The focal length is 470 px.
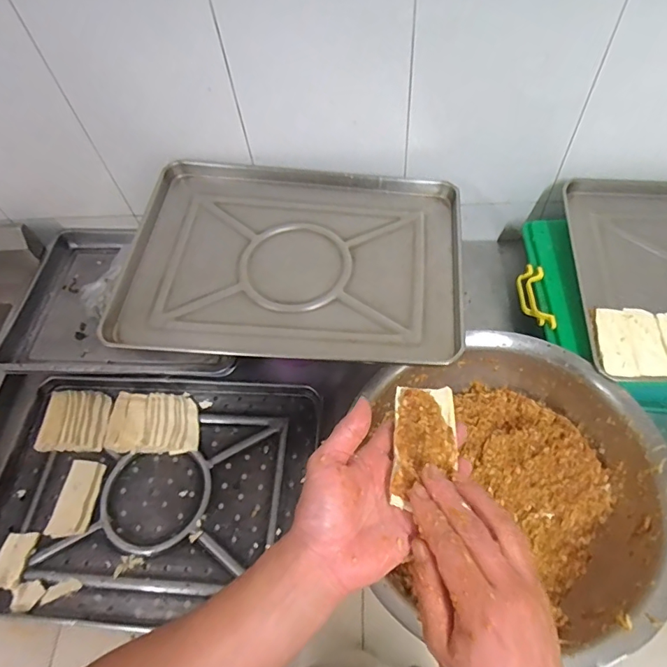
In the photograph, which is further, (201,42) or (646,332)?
(201,42)

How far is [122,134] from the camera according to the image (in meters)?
1.063

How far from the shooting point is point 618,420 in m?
0.715

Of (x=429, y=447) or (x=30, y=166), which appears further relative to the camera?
(x=30, y=166)

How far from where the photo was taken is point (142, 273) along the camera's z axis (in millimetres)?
832

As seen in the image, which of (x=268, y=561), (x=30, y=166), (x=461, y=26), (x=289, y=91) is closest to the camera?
(x=268, y=561)

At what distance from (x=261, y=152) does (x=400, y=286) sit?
0.394 meters

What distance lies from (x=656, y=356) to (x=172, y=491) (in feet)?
2.753

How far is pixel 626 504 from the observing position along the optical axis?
701mm

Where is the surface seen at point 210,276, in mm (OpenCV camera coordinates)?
(-217, -100, 826)

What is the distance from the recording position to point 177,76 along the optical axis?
1010 millimetres

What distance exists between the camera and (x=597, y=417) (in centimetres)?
75.0

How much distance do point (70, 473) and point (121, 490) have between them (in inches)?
3.94

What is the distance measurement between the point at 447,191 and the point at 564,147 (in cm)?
23.4

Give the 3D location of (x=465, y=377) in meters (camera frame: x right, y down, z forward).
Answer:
(0.239, 0.080, 0.845)

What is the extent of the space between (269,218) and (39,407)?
0.583 meters

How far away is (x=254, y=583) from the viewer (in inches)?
14.35

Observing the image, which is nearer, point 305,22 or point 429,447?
point 429,447

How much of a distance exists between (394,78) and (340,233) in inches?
10.71

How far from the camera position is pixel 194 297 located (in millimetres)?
806

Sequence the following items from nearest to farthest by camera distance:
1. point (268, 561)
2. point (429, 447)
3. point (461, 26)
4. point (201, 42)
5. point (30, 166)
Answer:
point (268, 561) < point (429, 447) < point (461, 26) < point (201, 42) < point (30, 166)

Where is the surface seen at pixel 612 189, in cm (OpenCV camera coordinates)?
(54.8, -28.3, 92.2)

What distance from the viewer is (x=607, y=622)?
1.937 feet
